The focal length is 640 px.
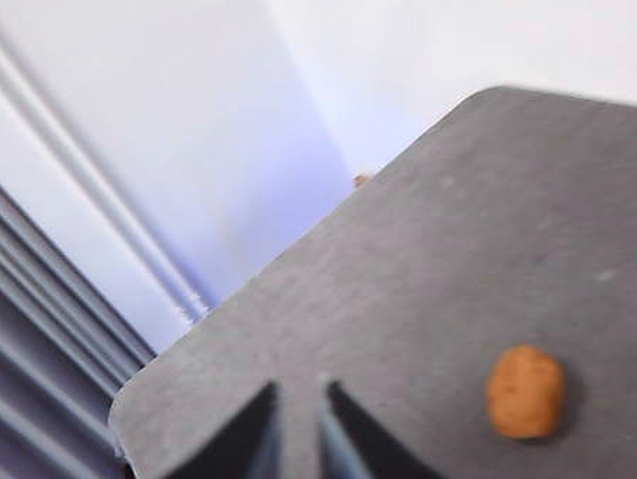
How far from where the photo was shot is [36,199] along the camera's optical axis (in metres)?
1.30

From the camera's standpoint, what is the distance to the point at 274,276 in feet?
2.98

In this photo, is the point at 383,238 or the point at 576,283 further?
the point at 383,238

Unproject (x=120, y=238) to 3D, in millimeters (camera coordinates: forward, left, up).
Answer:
(1386, 427, 3)

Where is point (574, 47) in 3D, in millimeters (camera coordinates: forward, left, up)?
(875, -338, 252)

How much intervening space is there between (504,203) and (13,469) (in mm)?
1389

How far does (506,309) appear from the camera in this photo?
2.264 feet

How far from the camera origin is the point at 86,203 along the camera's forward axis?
52.33 inches

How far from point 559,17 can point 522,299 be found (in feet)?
1.32

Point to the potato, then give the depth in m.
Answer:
[526, 391], 0.546 m

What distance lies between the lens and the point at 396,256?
2.731 ft

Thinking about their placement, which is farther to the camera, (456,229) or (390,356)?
(456,229)

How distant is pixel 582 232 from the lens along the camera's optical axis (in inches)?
28.73

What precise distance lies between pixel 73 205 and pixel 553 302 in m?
1.00

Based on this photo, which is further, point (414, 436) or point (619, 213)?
point (619, 213)

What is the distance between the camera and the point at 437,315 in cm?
72.6

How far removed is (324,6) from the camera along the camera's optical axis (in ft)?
4.21

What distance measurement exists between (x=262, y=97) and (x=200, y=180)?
0.22 m
